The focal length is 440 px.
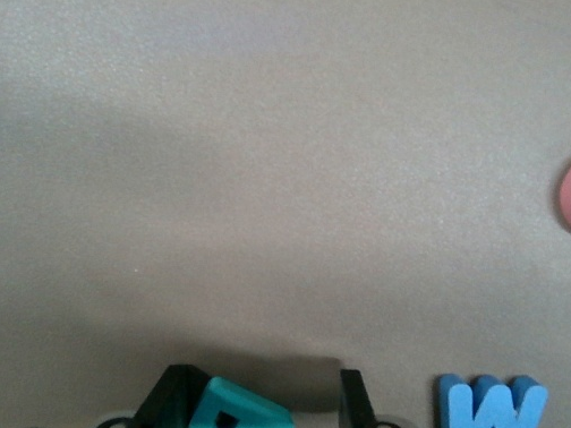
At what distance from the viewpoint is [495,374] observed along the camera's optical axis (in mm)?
161

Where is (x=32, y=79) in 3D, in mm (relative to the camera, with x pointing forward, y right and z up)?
(137, -78, 41)

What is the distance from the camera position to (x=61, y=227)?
0.467 feet

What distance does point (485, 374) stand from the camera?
16.0cm

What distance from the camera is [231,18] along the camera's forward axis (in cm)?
14.1

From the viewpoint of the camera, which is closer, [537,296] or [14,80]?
[14,80]

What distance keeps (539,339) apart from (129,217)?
15.5cm

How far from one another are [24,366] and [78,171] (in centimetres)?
6.9

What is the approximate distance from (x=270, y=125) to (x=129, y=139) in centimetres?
4.5

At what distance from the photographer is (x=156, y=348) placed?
5.85 inches

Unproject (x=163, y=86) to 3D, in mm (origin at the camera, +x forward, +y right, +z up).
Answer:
(141, -38, 40)

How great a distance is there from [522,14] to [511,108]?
3.1cm

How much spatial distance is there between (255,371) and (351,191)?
7.1 cm

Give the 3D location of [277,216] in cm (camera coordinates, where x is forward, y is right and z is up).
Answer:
(14.8, -0.3, -0.1)

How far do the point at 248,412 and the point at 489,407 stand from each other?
0.087 meters

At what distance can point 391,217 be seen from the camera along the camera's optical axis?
15.1 cm

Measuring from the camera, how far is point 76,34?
0.451 feet

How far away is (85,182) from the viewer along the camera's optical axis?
0.142 m

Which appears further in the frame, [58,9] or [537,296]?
[537,296]

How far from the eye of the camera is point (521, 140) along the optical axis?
153 millimetres
